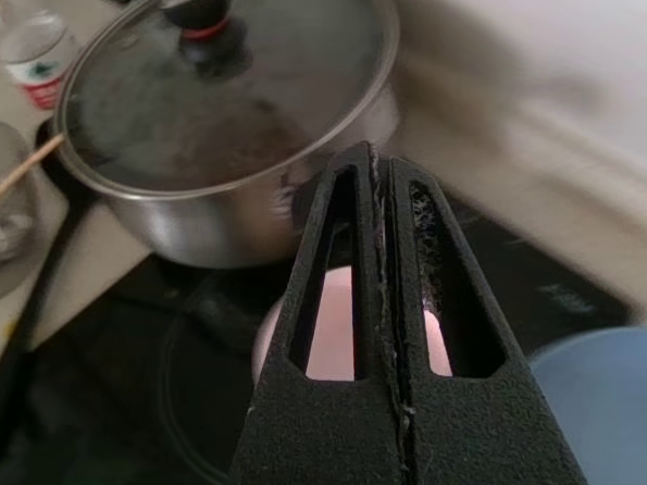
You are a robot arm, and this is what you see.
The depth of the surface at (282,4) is 53.6cm.
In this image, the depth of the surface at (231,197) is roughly 43.6cm.
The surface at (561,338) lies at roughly 45.8cm from the camera.
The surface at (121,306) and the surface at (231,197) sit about 16.3cm from each other.
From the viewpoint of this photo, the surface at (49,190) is 62.1cm away.
